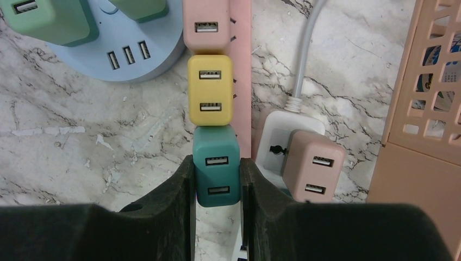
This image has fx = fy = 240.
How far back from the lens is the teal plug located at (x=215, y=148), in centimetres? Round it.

13

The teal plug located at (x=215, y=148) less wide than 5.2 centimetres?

Yep

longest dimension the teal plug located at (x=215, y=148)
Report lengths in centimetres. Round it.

5

